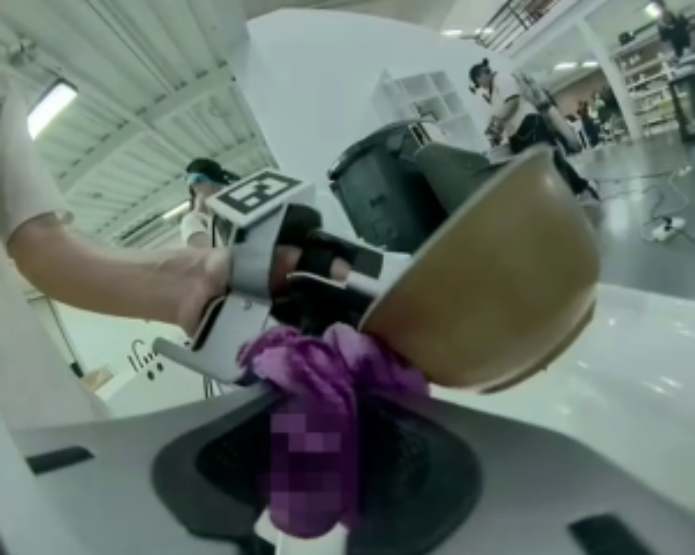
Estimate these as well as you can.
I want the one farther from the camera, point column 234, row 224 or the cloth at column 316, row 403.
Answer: Point column 234, row 224, by depth.
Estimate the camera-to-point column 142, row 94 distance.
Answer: Approximately 134.2 cm.
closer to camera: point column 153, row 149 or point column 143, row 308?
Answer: Point column 143, row 308 is closer to the camera.
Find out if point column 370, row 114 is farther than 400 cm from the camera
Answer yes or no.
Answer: No.
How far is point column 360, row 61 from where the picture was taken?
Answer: Looks like 188.7 cm.
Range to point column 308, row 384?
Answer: I'd say 7.6 cm.
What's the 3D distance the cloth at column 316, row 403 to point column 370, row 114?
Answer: That's roughly 243.6 cm.
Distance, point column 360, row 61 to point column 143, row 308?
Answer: Just about 282.0 cm.
